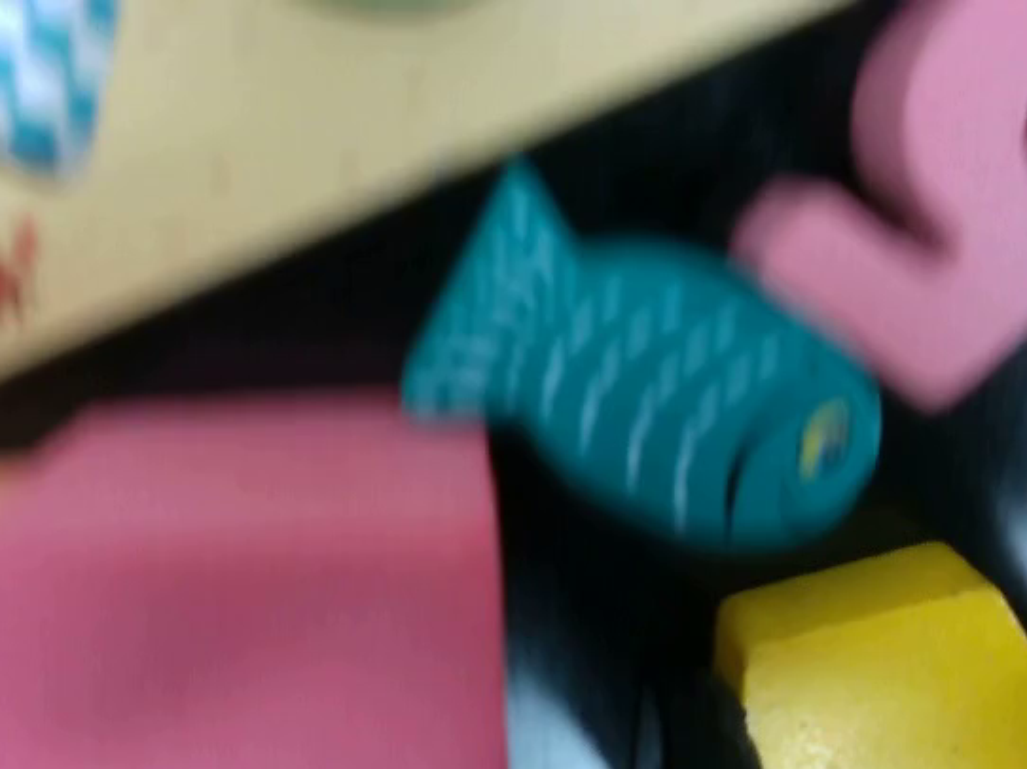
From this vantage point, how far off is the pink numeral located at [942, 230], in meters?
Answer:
Close to 0.101 m.
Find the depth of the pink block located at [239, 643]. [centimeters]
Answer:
Its depth is about 8.1 cm.
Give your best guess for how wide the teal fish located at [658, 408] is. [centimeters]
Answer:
My estimate is 2.4 cm.
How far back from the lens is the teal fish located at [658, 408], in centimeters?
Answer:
It's roughly 10.0 cm from the lens.
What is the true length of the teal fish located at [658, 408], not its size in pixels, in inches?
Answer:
Around 1.6 in long.
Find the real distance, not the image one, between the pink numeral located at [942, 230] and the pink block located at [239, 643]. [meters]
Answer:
0.069 m
